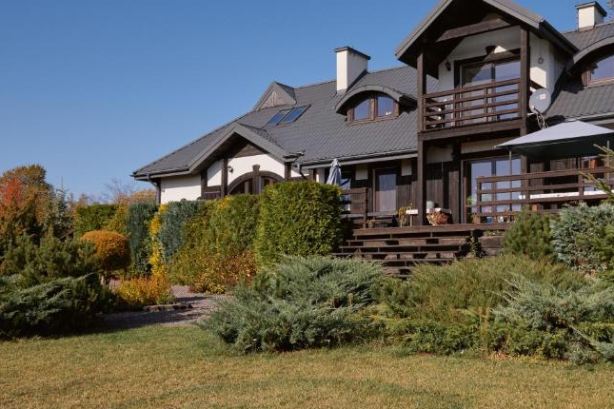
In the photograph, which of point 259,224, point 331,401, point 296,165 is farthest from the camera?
point 296,165

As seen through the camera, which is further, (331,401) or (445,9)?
(445,9)

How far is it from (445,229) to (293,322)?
7.32m

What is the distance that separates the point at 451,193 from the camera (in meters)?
19.6

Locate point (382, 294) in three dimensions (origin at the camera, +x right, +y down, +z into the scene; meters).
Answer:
(1.11, 1.33, 9.15)

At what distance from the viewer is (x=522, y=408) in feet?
17.6

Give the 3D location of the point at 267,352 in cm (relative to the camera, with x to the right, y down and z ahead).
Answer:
(-51, 198, 836)

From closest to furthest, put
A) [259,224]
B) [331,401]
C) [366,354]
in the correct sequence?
[331,401] → [366,354] → [259,224]

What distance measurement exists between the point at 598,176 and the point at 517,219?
4.57 meters

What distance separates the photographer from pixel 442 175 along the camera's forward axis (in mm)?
19905

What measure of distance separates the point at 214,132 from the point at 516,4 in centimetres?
1612

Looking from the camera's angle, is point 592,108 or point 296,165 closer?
point 592,108

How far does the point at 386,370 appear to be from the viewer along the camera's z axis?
23.1 feet

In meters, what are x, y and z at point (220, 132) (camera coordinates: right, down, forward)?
(-3.88, -3.24, 28.99)

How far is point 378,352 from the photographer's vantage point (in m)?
8.06

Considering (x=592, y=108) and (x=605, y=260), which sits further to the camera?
(x=592, y=108)

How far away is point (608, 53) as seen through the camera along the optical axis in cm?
1841

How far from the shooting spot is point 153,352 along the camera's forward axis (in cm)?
866

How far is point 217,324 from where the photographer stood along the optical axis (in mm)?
8714

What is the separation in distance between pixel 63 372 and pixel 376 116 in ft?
57.3

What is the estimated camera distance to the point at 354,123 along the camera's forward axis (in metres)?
23.6

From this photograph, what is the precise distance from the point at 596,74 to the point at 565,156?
482 cm

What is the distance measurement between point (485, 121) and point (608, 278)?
11.3 metres
